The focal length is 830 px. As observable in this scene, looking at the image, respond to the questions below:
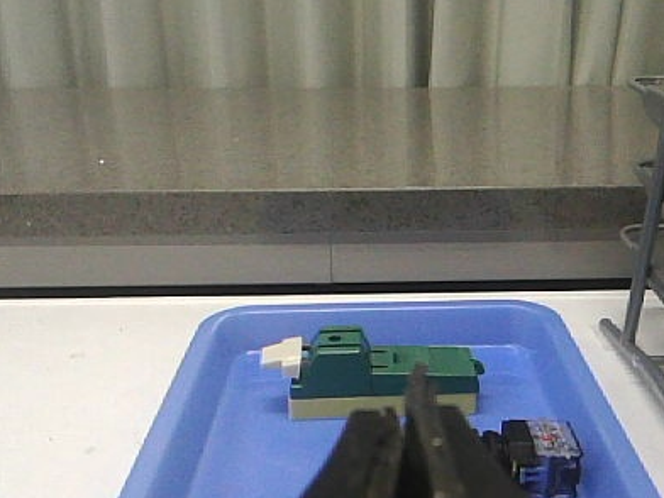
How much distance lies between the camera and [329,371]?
1.697 ft

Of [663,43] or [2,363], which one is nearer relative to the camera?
[2,363]

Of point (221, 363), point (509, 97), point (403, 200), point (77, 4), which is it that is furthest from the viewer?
point (77, 4)

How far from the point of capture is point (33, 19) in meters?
1.296

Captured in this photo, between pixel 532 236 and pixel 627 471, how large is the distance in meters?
0.331

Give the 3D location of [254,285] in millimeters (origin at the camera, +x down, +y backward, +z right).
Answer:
(33, -750, -68)

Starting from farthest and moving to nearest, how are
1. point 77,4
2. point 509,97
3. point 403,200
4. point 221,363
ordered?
point 77,4, point 509,97, point 403,200, point 221,363

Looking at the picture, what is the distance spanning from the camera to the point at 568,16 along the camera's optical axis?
128.3 centimetres

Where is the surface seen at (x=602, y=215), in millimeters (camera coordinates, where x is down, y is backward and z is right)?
(-29, -703, 233)

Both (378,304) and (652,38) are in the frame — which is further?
(652,38)

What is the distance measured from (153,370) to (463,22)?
35.05 inches

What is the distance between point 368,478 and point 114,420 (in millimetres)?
481

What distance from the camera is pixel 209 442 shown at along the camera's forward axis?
0.508 meters

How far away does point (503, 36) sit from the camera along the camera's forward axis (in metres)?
1.288

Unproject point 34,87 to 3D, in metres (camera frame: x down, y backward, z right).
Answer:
(-0.245, -1.324, -0.449)

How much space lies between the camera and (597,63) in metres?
1.303

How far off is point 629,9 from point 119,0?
0.775m

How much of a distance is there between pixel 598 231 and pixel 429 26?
0.706 meters

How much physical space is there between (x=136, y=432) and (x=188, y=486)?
0.086 m

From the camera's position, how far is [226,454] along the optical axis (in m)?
0.495

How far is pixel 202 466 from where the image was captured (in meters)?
0.483

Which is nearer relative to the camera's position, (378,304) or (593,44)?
(378,304)

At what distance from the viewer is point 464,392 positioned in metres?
0.520
